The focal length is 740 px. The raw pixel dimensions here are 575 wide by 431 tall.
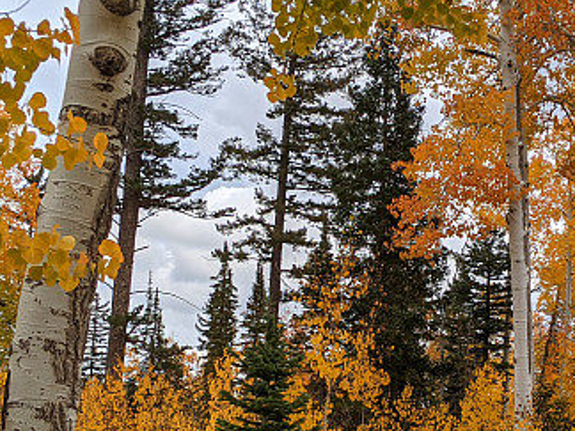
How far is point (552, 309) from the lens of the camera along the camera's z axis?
981 inches

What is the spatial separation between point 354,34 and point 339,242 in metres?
18.2

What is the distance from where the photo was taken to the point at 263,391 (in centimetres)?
1102

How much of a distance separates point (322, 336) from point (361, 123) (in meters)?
8.68

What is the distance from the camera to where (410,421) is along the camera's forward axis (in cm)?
1786

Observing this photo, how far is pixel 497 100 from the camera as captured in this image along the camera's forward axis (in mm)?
10280

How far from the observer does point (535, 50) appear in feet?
38.5

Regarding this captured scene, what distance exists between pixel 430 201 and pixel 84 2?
834cm

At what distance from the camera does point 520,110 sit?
11087 mm

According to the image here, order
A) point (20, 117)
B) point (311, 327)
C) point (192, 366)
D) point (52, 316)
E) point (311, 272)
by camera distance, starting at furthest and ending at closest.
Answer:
point (192, 366) → point (311, 272) → point (311, 327) → point (52, 316) → point (20, 117)

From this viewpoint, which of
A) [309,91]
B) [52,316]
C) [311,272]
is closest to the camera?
[52,316]

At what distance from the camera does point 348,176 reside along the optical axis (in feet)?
73.7

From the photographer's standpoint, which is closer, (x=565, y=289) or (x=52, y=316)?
(x=52, y=316)

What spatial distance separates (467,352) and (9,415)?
2062 cm

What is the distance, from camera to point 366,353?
52.1ft

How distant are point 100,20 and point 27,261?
122 cm

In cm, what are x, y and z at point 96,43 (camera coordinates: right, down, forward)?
(-71, -63, 304)

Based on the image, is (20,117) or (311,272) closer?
(20,117)

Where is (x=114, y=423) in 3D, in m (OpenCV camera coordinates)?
(-4.94, 6.03, 21.29)

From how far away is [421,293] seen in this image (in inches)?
753

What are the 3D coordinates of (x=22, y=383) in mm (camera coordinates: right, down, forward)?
(-945, 615, 2710)

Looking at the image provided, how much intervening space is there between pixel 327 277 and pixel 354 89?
7.59m
